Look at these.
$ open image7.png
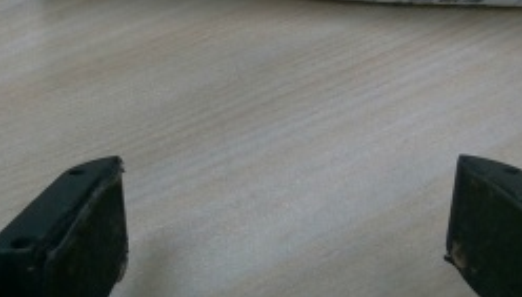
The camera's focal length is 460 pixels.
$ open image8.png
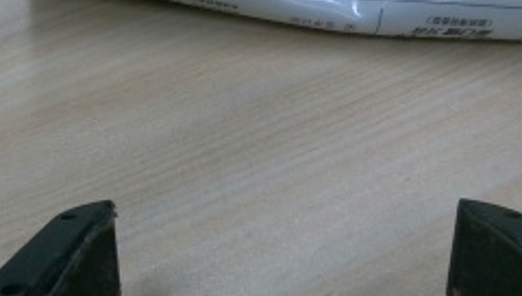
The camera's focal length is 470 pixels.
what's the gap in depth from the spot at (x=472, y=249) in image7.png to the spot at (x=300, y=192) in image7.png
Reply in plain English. Seen from the camera, the spot at (x=300, y=192) in image7.png lies further off than the spot at (x=472, y=249) in image7.png by about 3.8 cm.
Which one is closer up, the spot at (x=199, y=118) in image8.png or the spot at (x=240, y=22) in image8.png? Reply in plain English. Checking the spot at (x=199, y=118) in image8.png against the spot at (x=240, y=22) in image8.png, the one with less depth is the spot at (x=199, y=118) in image8.png.
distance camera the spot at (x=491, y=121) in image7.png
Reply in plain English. From where the picture was taken, the spot at (x=491, y=121) in image7.png is about 13.6 cm away.
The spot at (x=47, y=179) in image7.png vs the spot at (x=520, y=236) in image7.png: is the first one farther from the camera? Yes
